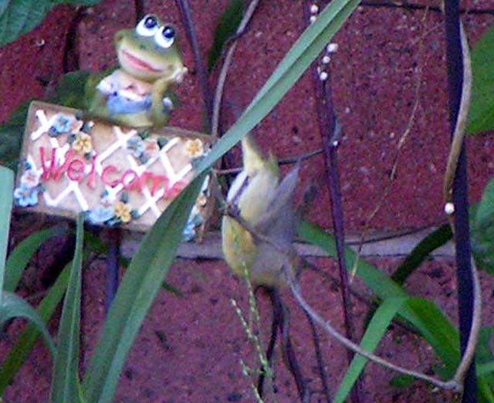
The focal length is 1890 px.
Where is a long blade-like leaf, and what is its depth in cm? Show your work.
Location: (137, 296)
Edge pixels: (87, 401), (203, 174)
Size in pixels = √((203 - 87)² + (401 - 174)²) = 255 px
Actual size ≈ 17.9 cm
Depth = focal length · actual size / size in pixels = 1890 · 17.9 / 255 = 132.7 cm
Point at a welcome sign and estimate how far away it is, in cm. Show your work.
Location: (105, 170)
Edge pixels: (21, 157), (207, 184)
Size in pixels = √((207 - 21)² + (184 - 157)²) = 188 px
Actual size ≈ 14.4 cm
Depth = focal length · actual size / size in pixels = 1890 · 14.4 / 188 = 144.8 cm
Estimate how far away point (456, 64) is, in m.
1.374
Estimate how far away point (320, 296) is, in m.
1.866
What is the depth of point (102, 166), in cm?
145.1
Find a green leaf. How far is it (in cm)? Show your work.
Location: (69, 333)
Edge pixels: (62, 402), (81, 214)
Size in pixels = √((81 - 62)² + (402 - 214)²) = 189 px
Actual size ≈ 13.2 cm
Depth = focal length · actual size / size in pixels = 1890 · 13.2 / 189 = 132.0 cm
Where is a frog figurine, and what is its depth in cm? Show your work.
Location: (141, 76)
Edge pixels: (122, 123), (163, 23)
Size in pixels = √((163 - 122)² + (123 - 23)²) = 108 px
Actual size ≈ 8.3 cm
Depth = focal length · actual size / size in pixels = 1890 · 8.3 / 108 = 145.3 cm
